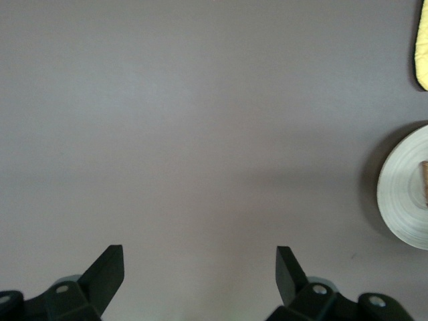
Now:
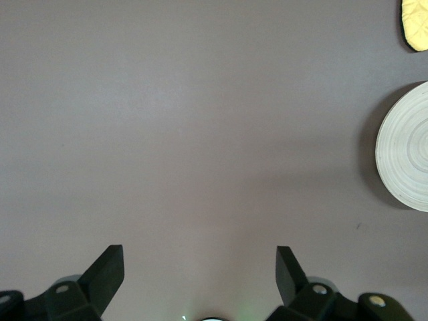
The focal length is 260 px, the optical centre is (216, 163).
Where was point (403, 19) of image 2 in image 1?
[416, 58]
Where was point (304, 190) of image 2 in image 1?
[303, 217]
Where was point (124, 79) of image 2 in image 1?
[130, 92]
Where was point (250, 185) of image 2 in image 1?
[250, 209]
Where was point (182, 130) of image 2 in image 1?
[185, 148]
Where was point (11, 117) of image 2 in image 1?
[9, 120]
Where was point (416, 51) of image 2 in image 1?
[425, 90]
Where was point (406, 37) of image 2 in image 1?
[417, 76]
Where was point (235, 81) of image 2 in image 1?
[244, 104]
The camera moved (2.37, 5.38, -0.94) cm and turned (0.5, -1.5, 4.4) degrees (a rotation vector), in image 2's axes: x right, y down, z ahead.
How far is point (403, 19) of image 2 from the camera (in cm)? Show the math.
In image 1: (416, 58)
Lens distortion: small
Without the rotation = (416, 58) rotated by (-0.5, 1.5, -4.4) degrees = (417, 43)
Parallax in y = 43 - 19 = 24 px
Pixels from centre = 43 - 163 = -120 px
Depth = (focal length * move down - pixels from centre * move ahead) / parallax = (260 * 5.38 - (-120) * (-0.94)) / 24 = (1398.8 - 112.8) / 24 = 1286 / 24 = 53.6 cm
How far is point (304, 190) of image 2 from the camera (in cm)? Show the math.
In image 1: (303, 217)
Lens distortion: small
Without the rotation = (303, 217) rotated by (-0.5, 1.5, -4.4) degrees = (315, 213)
Parallax in y = 213 - 190 = 23 px
Pixels from centre = 213 - 163 = 50 px
Depth = (focal length * move down - pixels from centre * move ahead) / parallax = (260 * 5.38 - 50 * (-0.94)) / 23 = (1398.8 - (-47)) / 23 = 1445.8 / 23 = 62.9 cm
